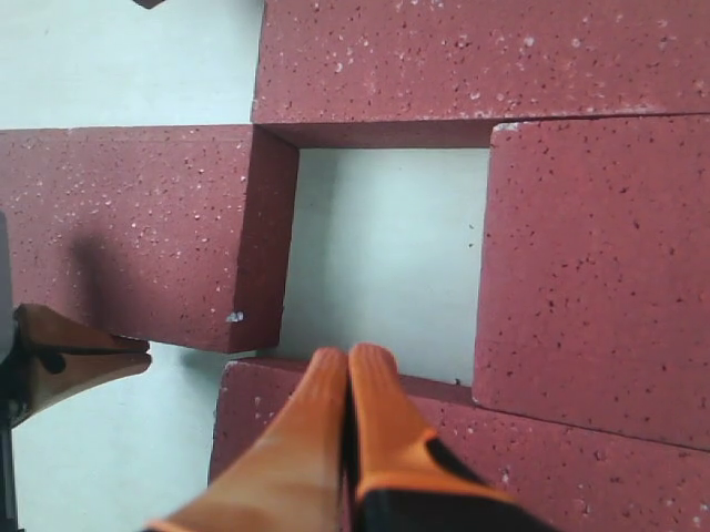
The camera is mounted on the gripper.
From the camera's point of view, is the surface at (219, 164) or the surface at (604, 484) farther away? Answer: The surface at (219, 164).
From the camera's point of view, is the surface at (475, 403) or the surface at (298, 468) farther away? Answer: The surface at (475, 403).
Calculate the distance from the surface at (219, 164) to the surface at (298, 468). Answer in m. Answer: About 0.239m.
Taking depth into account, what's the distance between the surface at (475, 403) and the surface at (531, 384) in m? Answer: About 0.026m.
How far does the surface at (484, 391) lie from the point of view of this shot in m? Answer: About 0.223m.
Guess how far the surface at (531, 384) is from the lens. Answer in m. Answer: About 0.216m.
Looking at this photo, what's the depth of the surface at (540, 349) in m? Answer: About 0.215m.
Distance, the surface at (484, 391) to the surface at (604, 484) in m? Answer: About 0.052m.
